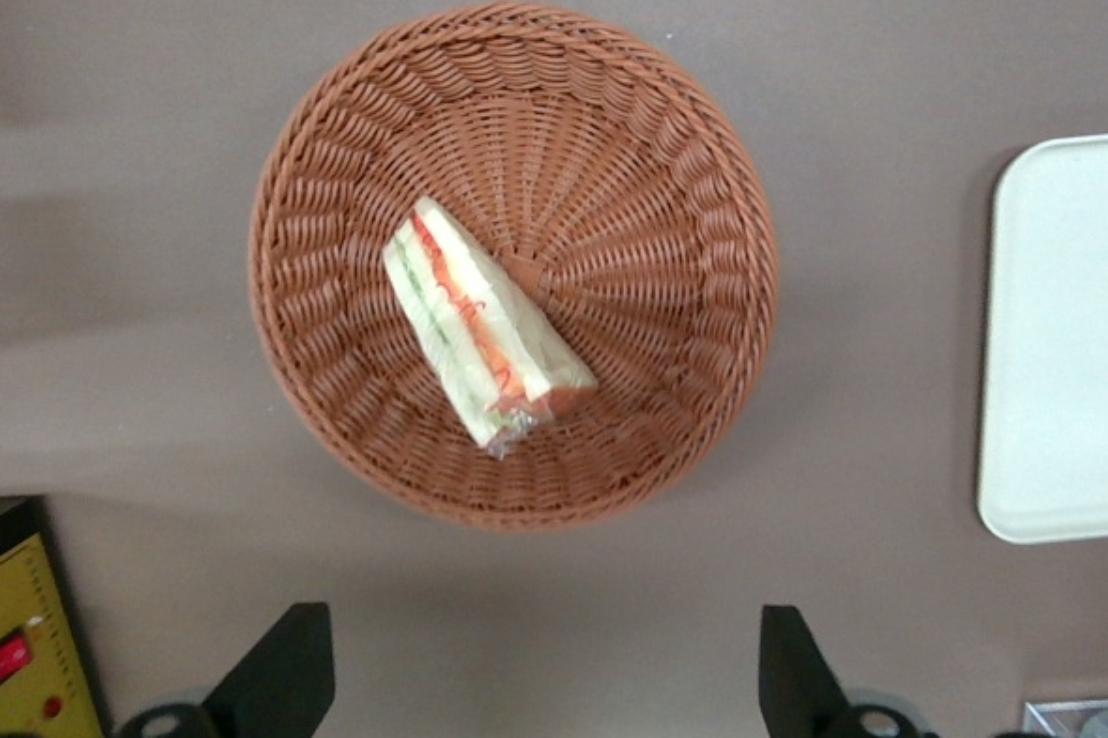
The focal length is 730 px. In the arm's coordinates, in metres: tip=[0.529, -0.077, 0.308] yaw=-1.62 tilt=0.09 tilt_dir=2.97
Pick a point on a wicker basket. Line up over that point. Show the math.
Wicker basket: at (359, 130)
Where the gripper would land: (588, 343)
Offset right in the image ≈ -0.124 m
Offset up in the image ≈ 0.126 m
Image right, in the arm's axes = (cos(yaw), sin(yaw)) = (cos(-1.62), sin(-1.62)) = (-0.049, -0.999)
Image up, in the arm's axes = (-sin(yaw), cos(yaw)) = (0.999, -0.049)
Move = offset right × image right + offset up × image up = -0.124 × (-0.049, -0.999) + 0.126 × (0.999, -0.049) = (0.132, 0.118) m
Target = tip + move = (0.529, -0.077) + (0.132, 0.118) = (0.661, 0.041) m
Distance to move = √(0.132² + 0.118²) = 0.177 m
Lined up already (within 0.02 m)? 0.177 ≥ 0.02, so no
